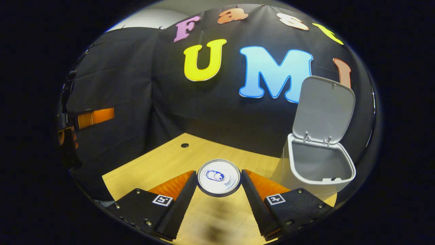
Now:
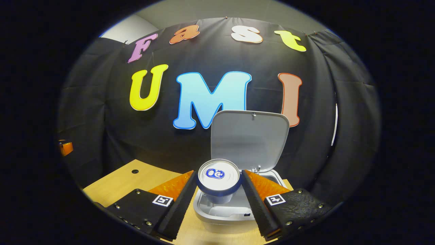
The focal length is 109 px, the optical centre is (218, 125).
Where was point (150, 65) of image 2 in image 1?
[203, 41]
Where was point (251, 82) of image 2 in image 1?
[313, 61]
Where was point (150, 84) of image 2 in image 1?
[209, 56]
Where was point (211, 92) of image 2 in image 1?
[278, 64]
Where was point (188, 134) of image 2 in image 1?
[255, 103]
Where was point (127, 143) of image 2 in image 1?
[177, 116]
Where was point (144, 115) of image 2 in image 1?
[202, 86]
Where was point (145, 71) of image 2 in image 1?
[199, 46]
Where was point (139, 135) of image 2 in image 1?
[194, 107]
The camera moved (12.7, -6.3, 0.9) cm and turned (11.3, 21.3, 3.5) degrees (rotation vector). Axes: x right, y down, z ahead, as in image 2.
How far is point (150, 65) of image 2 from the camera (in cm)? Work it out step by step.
Same point in image 1: (203, 41)
Lens distortion: too large to triangulate
Depth ≈ 48.6 cm
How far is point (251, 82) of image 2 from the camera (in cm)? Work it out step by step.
Same point in image 1: (313, 61)
Lens distortion: too large to triangulate
Depth ≈ 44.3 cm
